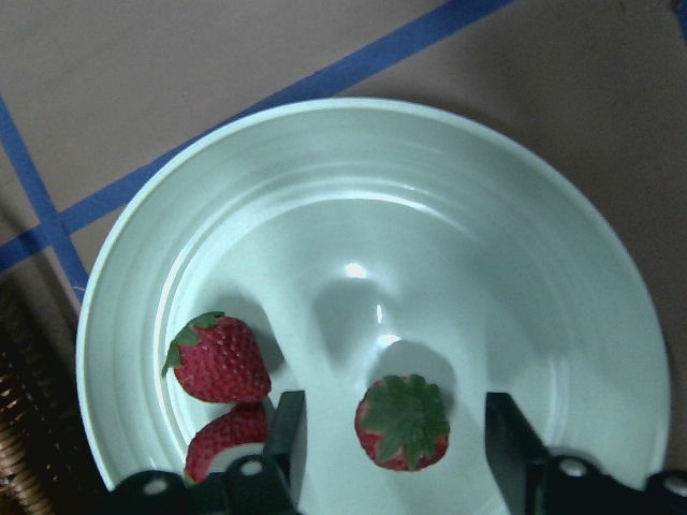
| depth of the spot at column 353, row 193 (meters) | 0.17 |
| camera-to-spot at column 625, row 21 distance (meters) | 0.16 |
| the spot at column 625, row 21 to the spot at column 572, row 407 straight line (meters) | 0.13 |
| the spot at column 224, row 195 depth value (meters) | 0.18 |
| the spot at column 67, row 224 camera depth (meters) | 0.20 |
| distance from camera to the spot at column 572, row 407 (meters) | 0.17 |
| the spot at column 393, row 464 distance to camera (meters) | 0.16 |
